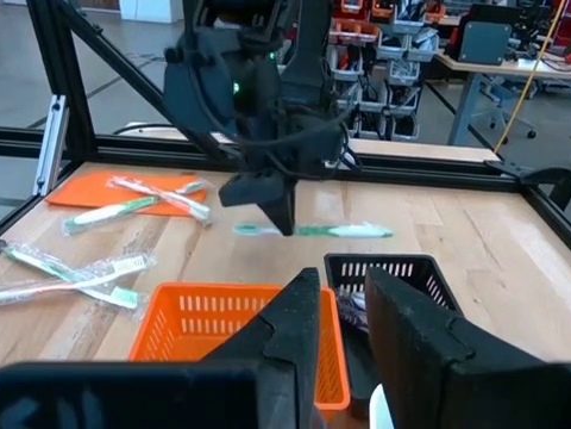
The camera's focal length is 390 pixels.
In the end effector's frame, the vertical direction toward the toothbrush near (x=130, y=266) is down.
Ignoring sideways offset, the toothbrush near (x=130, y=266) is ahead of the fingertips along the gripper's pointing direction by 26 centimetres.
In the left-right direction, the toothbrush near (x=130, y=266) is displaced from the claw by 19 centimetres to the left.
